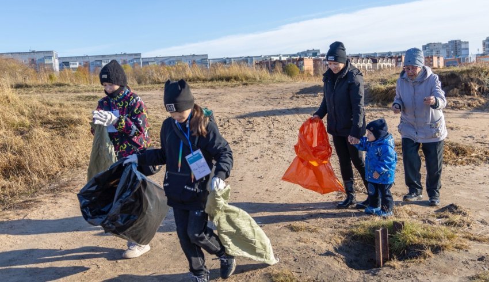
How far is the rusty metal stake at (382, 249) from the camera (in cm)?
403.5
